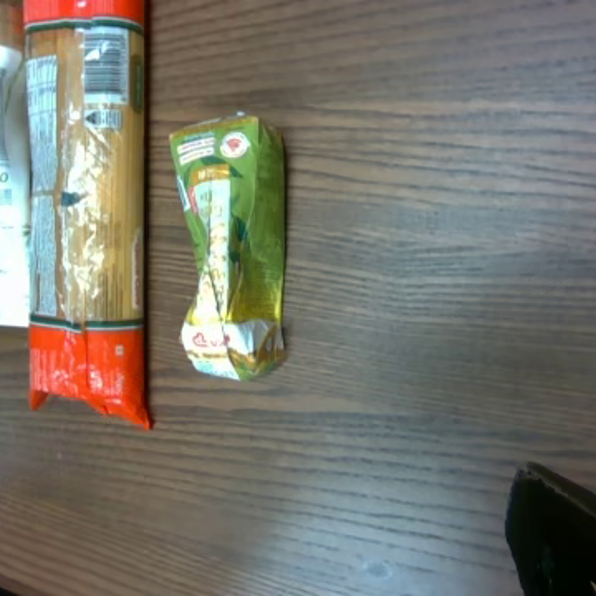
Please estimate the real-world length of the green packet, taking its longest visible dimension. about 0.136 m
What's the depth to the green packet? about 0.276 m
